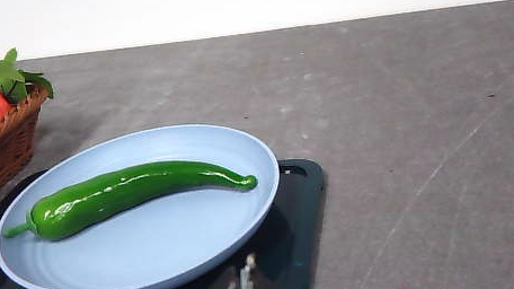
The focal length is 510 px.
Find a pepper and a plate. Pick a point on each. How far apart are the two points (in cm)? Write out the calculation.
Pepper: pixel (60, 215), depth: about 35.3 cm
Plate: pixel (158, 245), depth: about 34.3 cm
Gap in the image plane: about 7.2 cm
Depth gap = 35.3 - 34.3 = 1.0 cm
Distance = sqrt(gap in the image plane^2 + depth gap^2) = sqrt(7.2^2 + 1.0^2) = 7.3 cm
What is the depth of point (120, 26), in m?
0.775
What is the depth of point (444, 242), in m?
0.308
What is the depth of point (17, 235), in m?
0.355
